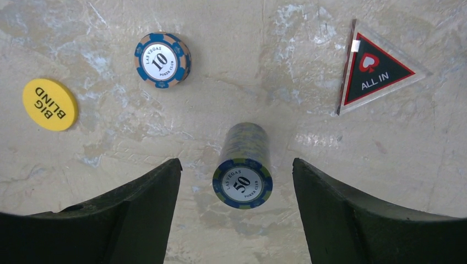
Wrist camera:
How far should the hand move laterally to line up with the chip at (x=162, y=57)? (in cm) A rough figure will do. 5 to the left
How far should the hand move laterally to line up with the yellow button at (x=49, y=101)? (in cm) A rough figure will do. 17 to the left
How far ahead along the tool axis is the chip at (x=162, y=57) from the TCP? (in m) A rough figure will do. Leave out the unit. 0.08
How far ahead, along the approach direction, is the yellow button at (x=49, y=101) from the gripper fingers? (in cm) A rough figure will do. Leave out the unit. 9
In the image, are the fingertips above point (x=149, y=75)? no
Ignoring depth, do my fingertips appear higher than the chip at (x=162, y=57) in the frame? no
